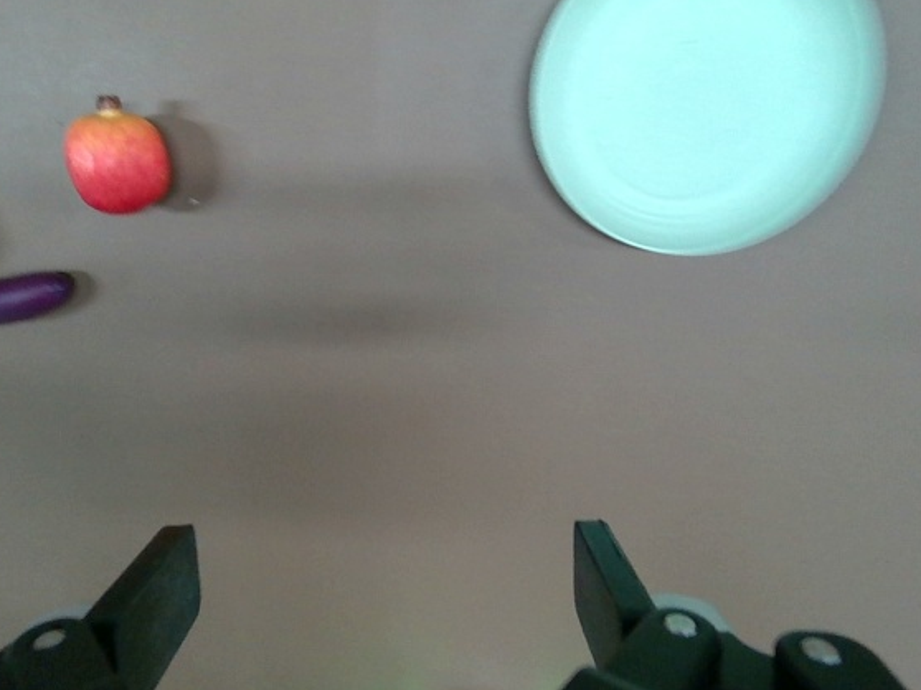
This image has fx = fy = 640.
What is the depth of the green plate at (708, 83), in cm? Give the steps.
Physical size ≈ 24.3 cm
Edges: (530, 83), (883, 83)
Size in the image = 883 − 530 = 353 px
Depth = focal length × physical size ÷ size in the image = 640 × 24.3 ÷ 353 = 44.1 cm
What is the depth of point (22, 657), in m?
0.10
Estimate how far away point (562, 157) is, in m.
0.47
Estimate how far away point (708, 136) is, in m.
0.46
